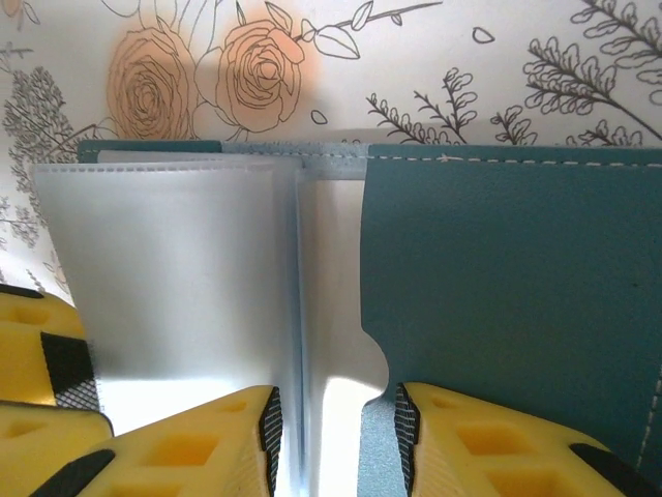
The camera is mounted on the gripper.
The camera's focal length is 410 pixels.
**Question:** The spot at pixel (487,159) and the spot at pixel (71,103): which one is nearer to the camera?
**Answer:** the spot at pixel (487,159)

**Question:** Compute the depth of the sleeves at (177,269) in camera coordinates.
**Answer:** 9.0 cm

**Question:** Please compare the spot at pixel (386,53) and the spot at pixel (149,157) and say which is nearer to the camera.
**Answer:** the spot at pixel (386,53)

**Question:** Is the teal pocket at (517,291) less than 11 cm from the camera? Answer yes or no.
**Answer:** yes

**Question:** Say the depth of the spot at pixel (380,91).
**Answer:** 8.5 cm

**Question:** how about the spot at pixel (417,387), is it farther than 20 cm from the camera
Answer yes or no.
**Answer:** no

